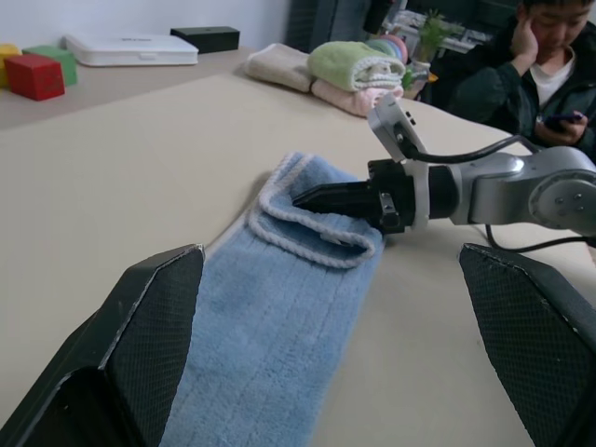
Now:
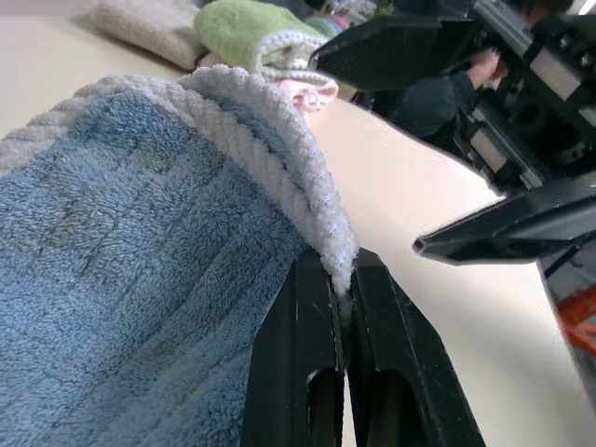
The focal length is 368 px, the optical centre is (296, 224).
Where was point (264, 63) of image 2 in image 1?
[355, 79]
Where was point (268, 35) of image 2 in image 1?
[357, 62]
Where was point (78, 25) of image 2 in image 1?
[237, 75]
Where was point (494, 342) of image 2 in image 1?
hidden
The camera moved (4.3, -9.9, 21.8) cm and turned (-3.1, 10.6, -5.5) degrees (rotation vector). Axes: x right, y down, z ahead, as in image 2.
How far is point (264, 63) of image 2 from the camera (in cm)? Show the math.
In image 1: (355, 79)
Lens distortion: small
Corrected for the turn = (355, 79) rotated by (3.1, -10.6, 5.5) degrees = (302, 61)
Parallax in x = 302 - 264 = 38 px
Pixels from centre = 302 - 296 = 6 px
Depth = (focal length * move right - pixels from centre * move ahead) / parallax = (368 * 4.3 - 6 * 21.8) / 38 = (1582.4 - 130.8) / 38 = 1451.6 / 38 = 38.2 cm
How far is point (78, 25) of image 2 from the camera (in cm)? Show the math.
In image 1: (237, 75)
Lens distortion: small
Corrected for the turn = (237, 75) rotated by (3.1, -10.6, 5.5) degrees = (179, 35)
Parallax in x = 179 - 78 = 101 px
Pixels from centre = 179 - 296 = -117 px
Depth = (focal length * move right - pixels from centre * move ahead) / parallax = (368 * 4.3 - (-117) * 21.8) / 101 = (1582.4 - (-2550.6)) / 101 = 4133 / 101 = 40.9 cm
